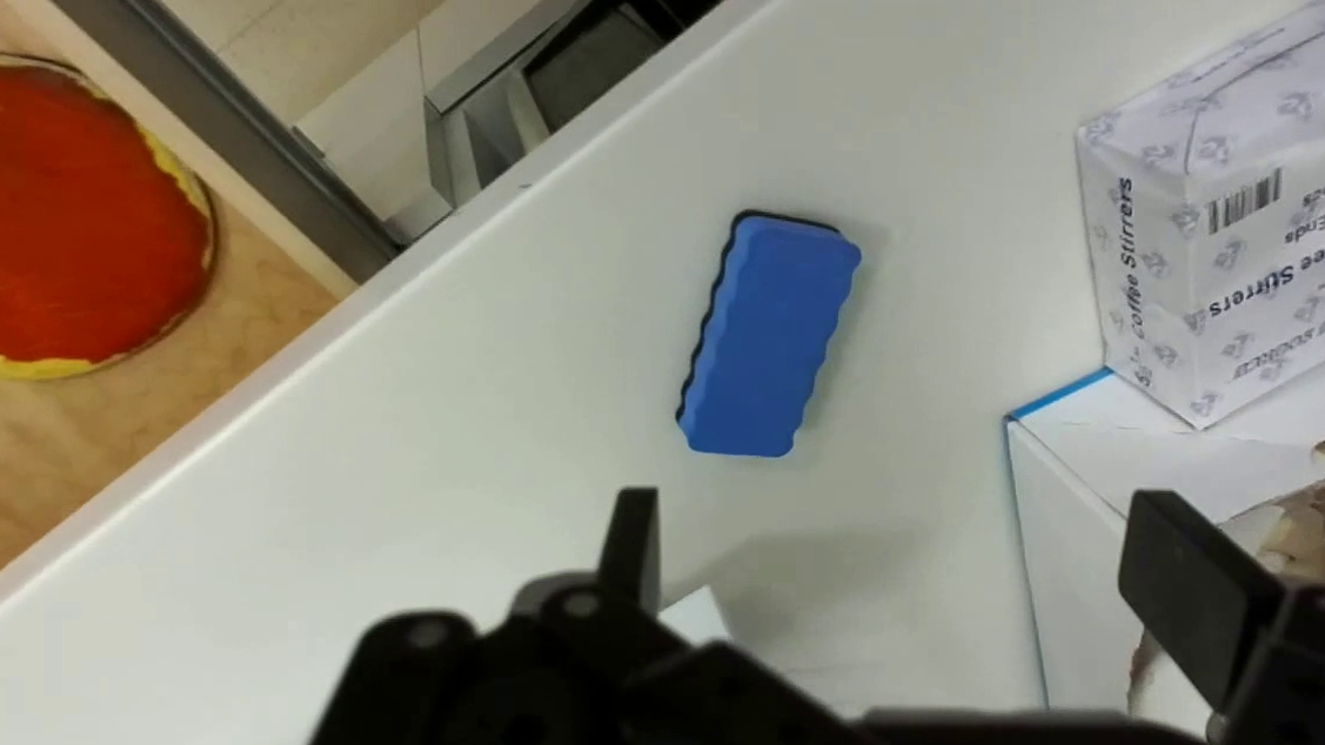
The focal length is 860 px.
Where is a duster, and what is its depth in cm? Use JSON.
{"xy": [775, 333], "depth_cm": 36.1}
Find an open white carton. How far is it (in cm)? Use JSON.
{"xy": [1075, 552], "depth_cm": 45.4}
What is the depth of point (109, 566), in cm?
35.1
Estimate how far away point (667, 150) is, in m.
0.328
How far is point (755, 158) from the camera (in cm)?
34.0
